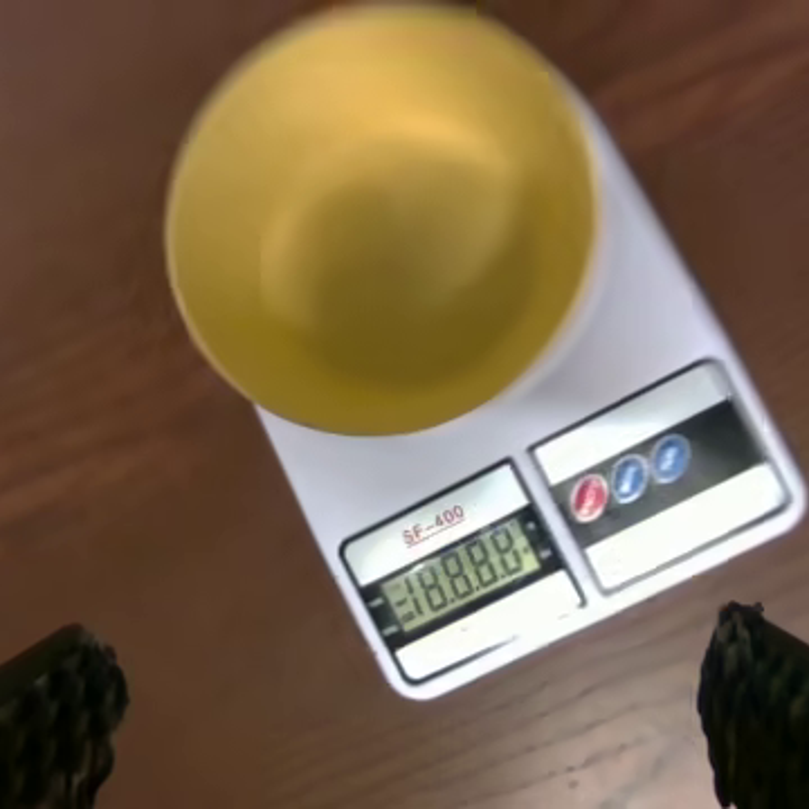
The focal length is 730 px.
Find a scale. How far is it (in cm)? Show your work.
Location: (619, 338)
Opposite edges: (304, 510), (704, 299)
Span in pixels = √((704 − 304)² + (510 − 299)²) = 452 px
Actual span ≈ 15.4 cm
Distance from the camera = focal length × actual span ÷ span in pixels = 730 × 15.4 ÷ 452 = 24.9 cm
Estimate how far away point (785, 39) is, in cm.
26.6
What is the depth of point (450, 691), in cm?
26.2
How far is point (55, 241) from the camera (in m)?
0.311
